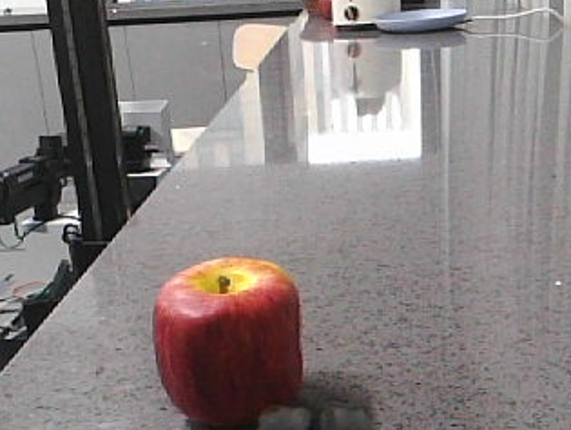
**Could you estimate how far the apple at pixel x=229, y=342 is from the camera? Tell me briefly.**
Roughly 37.0 cm from the viewpoint.

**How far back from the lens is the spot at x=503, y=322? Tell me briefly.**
Depth: 48.8 cm.

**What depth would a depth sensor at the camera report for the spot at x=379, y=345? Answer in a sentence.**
I'd say 47.3 cm.

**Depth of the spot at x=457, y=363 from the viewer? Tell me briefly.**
Depth: 44.4 cm.

